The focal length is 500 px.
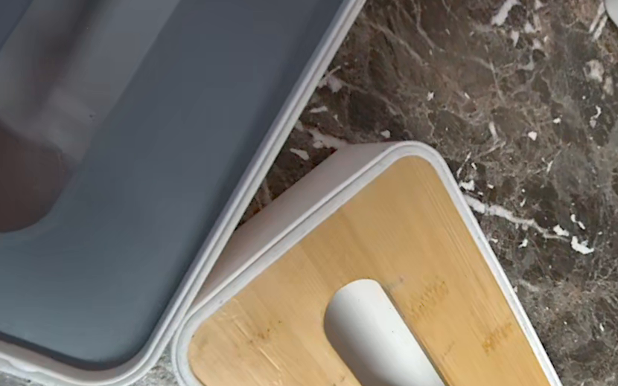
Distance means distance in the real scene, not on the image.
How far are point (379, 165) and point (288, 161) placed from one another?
0.063m

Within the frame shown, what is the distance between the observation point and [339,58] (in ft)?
0.805

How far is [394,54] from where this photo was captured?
253mm

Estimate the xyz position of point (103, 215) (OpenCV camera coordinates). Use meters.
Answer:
(-0.061, 0.008, 0.171)

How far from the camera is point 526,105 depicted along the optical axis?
0.276 metres

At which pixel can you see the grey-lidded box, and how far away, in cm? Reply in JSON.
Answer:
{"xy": [15, 75], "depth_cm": 16.7}

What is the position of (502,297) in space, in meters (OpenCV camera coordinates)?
(0.088, 0.044, 0.210)

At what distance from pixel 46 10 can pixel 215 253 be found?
0.263 ft

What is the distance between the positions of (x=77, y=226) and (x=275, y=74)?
76 millimetres

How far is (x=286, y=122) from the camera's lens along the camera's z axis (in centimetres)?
17.9

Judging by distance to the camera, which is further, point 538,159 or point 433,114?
point 538,159

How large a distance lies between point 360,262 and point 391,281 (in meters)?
0.016

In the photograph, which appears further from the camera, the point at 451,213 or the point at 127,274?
the point at 451,213

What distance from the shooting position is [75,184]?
170mm

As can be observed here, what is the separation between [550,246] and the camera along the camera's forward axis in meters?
0.288

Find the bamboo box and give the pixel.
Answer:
[377, 384]

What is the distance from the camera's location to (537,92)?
277 mm

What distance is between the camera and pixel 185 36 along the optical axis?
0.582 feet

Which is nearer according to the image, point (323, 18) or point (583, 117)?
point (323, 18)
